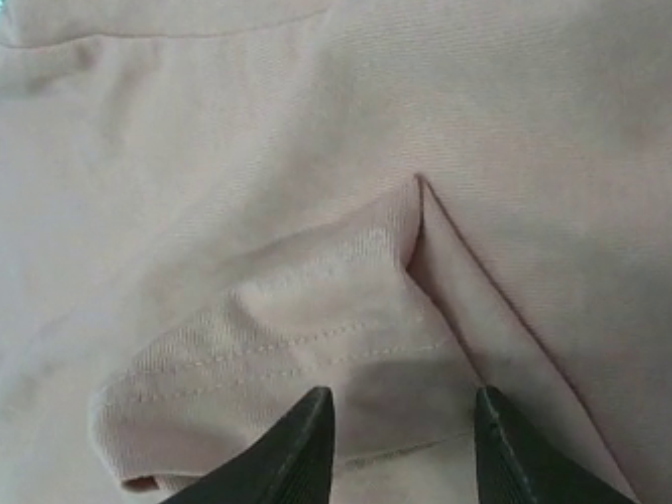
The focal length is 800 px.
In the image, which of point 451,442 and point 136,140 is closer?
point 451,442

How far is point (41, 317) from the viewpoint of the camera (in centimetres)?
30.2

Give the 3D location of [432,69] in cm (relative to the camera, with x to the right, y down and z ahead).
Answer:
(1.7, -3.2, 14.2)

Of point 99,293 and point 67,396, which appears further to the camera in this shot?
point 67,396

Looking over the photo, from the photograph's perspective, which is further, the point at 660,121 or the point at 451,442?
the point at 451,442

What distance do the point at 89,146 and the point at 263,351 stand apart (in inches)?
4.03

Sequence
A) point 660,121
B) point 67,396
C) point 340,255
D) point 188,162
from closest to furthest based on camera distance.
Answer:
point 660,121, point 340,255, point 188,162, point 67,396

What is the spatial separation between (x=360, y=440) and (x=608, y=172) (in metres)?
0.076

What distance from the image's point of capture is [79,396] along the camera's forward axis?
289mm

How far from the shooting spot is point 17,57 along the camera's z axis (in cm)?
22.2

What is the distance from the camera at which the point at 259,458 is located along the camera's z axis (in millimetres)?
106

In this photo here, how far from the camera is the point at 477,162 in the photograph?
140mm

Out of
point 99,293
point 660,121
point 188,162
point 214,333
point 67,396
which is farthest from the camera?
point 67,396

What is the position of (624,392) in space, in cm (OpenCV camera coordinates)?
(4.8, 2.3, 12.8)

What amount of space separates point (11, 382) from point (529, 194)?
10.80 inches

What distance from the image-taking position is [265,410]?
0.173 metres

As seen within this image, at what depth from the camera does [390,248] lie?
0.147m

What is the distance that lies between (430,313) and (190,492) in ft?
0.214

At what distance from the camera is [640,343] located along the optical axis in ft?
0.407

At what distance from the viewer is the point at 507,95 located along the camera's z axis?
133 millimetres

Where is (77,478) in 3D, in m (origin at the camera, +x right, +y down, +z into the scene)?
(-0.100, 0.088, 0.312)

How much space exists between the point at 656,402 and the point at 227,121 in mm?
112

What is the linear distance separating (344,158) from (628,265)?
6.2 cm
